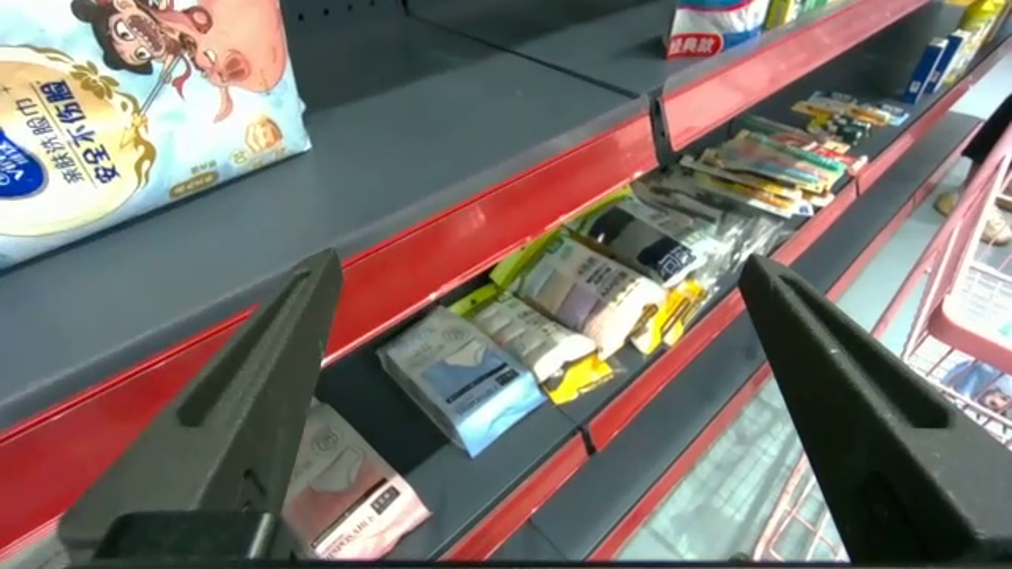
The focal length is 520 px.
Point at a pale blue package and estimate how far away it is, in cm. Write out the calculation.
Location: (465, 380)
Opposite edges: (425, 410), (496, 344)
Size in the image = √((496 - 425)² + (410 - 344)²) = 97 px
True size ≈ 12.6 cm
Depth = focal length × true size / size in the image = 520 × 12.6 / 97 = 67.5 cm
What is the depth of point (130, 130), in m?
0.239
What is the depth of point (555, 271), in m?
0.780
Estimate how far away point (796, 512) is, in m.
1.057
